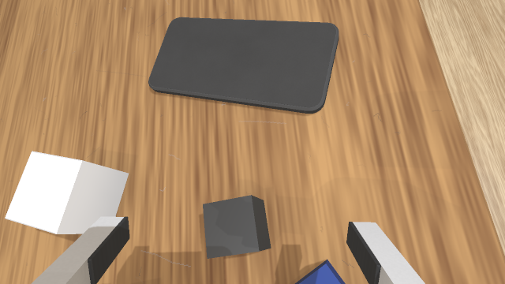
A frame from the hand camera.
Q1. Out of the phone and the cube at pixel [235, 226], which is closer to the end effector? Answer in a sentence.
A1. Of the phone and the cube at pixel [235, 226], the fingers are closer to the cube.

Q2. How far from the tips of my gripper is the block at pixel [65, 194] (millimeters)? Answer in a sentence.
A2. Right now, the block at pixel [65, 194] is 134 mm from the gripper tips.

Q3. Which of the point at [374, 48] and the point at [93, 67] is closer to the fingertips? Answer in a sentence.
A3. Of the point at [93, 67] and the point at [374, 48], the one with less distance to the fingertips is the point at [374, 48].

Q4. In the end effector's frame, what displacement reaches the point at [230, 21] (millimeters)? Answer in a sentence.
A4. The displacement from the fingertips to the point at [230, 21] in the end-effector frame is 13 mm to the left, 98 mm up and 156 mm forward.

